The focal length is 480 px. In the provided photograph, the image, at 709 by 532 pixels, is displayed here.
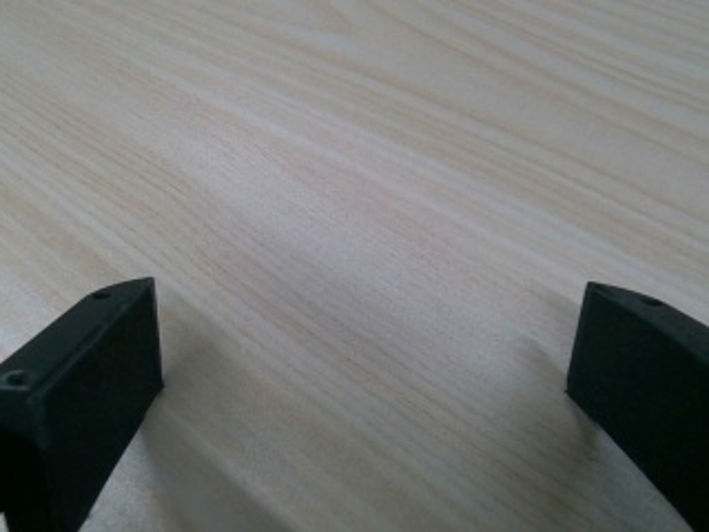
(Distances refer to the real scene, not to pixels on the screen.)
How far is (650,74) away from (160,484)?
173 millimetres

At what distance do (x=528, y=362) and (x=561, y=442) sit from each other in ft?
0.054

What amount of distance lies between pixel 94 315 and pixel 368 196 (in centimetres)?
7.5

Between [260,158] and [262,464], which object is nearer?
[262,464]

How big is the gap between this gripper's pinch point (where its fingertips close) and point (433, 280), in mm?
19

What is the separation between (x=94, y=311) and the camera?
0.223ft

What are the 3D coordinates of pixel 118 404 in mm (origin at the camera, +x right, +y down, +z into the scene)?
(-35, 20, 68)

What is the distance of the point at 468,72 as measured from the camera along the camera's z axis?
0.149 m

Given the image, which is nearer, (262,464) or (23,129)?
(262,464)

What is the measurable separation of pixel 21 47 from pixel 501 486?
7.11 inches

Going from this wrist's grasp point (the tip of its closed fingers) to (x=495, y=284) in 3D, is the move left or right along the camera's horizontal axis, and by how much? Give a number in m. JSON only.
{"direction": "right", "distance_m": 0.032}

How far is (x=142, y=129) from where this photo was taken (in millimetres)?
130

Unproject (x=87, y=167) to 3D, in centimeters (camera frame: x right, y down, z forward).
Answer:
(-7.1, -2.6, 12.3)

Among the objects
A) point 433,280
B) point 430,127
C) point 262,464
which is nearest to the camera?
point 262,464

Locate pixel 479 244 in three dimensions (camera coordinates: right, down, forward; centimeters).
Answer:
(3.0, -0.5, 11.9)

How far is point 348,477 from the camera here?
0.091m

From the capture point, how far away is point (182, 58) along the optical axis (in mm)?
145

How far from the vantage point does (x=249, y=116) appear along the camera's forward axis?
13.5 centimetres

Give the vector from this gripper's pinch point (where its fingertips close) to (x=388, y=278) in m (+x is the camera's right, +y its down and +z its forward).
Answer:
(0.008, -0.004, 0.000)

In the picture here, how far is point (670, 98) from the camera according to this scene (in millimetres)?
148

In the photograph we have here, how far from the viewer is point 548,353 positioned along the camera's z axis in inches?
4.20

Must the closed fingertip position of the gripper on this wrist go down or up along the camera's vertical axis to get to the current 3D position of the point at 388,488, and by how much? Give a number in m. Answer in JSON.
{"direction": "down", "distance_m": 0.035}

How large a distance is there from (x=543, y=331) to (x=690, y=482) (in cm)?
4.4

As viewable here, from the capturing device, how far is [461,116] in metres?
0.139

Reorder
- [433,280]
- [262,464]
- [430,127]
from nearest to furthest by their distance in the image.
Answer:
[262,464], [433,280], [430,127]

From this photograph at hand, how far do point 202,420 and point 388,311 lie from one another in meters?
0.046

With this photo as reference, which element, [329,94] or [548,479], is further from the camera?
[329,94]
